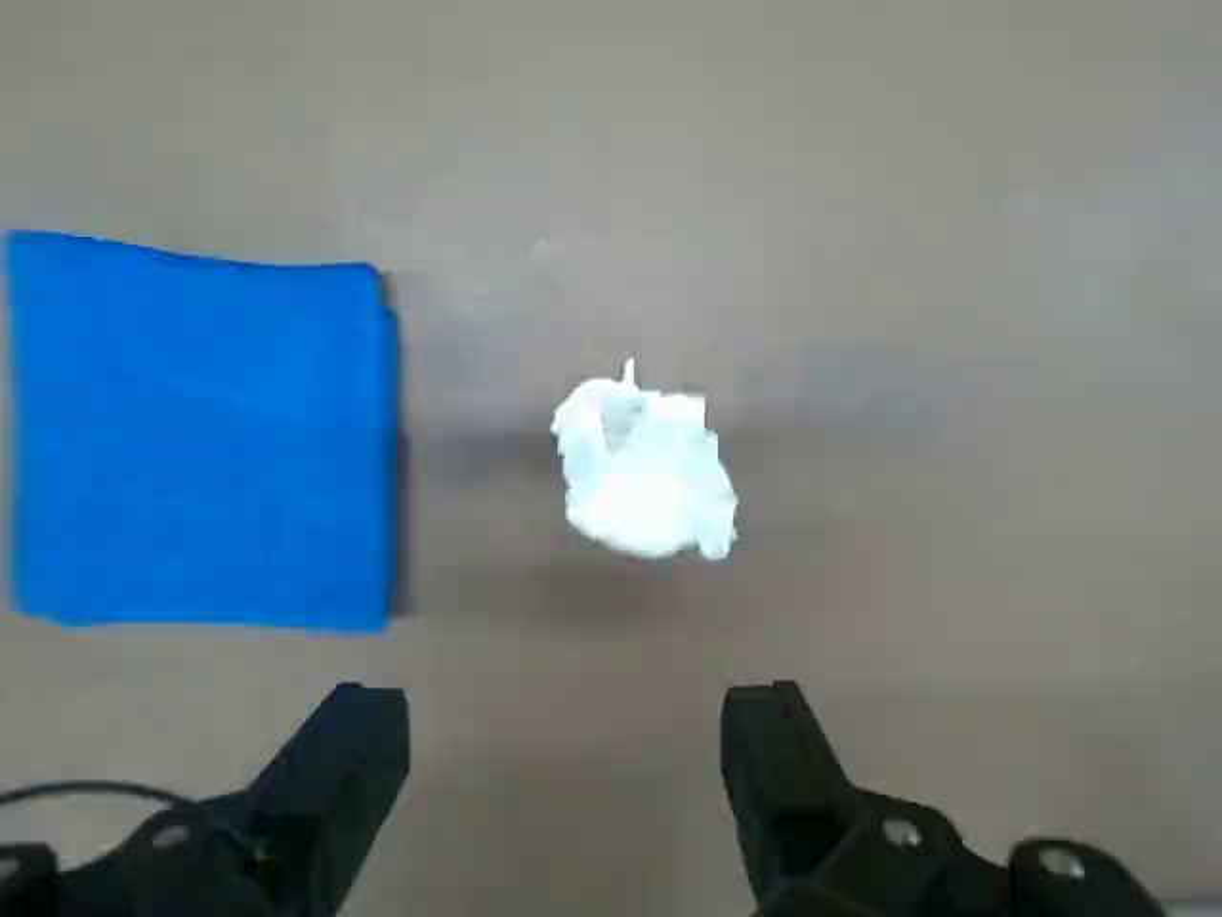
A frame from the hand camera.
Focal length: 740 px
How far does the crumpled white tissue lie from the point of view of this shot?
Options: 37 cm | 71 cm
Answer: 37 cm
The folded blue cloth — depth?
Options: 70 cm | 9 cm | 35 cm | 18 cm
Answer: 35 cm
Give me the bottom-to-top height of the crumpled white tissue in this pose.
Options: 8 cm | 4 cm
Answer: 4 cm
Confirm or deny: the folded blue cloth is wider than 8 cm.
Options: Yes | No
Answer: Yes
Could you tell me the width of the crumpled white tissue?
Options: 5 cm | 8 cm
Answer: 8 cm
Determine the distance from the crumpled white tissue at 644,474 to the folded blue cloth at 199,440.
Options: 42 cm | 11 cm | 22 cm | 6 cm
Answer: 22 cm
